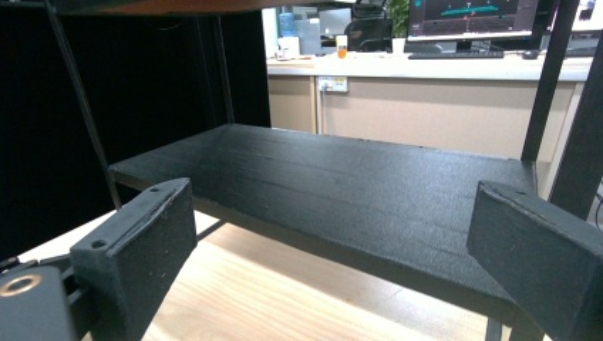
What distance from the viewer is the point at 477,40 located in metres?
1.690

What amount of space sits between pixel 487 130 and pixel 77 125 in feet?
4.704

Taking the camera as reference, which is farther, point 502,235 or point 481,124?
point 481,124

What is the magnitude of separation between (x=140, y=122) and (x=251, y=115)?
45.2 centimetres

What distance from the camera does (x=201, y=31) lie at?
1.290 m

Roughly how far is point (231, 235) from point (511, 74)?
1080mm

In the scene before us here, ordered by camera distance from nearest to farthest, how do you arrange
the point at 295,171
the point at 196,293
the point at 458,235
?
the point at 458,235, the point at 295,171, the point at 196,293

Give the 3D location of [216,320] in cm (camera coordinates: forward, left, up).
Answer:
(28.8, 7.8, -14.0)

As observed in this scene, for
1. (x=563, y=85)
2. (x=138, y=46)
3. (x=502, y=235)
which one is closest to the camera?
(x=502, y=235)

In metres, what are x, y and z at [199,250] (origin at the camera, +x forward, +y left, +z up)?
(0.381, 0.124, -0.098)

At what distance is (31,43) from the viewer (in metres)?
0.890

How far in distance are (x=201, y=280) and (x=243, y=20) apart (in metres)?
1.198

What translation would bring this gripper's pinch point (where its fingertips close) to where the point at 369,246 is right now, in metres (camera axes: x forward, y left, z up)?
(0.048, -0.027, -0.031)

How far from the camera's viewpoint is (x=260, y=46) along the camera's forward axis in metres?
1.303

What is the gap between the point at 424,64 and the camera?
1.207 m

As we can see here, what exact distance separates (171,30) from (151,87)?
0.259m

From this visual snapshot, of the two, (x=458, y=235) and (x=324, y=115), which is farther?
(x=324, y=115)

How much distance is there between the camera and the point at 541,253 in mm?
70

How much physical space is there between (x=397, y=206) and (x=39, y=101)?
114.0cm

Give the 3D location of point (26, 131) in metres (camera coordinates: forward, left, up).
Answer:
(0.901, 0.807, 0.119)

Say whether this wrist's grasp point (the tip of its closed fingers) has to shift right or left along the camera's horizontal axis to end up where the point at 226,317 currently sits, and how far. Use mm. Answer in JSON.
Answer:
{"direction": "left", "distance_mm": 79}

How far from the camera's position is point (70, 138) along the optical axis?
39.65 inches

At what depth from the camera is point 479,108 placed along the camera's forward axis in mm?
1117

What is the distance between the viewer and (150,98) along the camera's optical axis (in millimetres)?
1224

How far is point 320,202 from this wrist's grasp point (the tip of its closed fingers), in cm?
9.3

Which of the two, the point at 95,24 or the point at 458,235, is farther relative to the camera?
the point at 95,24

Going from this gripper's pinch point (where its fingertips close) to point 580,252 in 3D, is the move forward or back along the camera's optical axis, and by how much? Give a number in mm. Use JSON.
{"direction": "back", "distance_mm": 52}
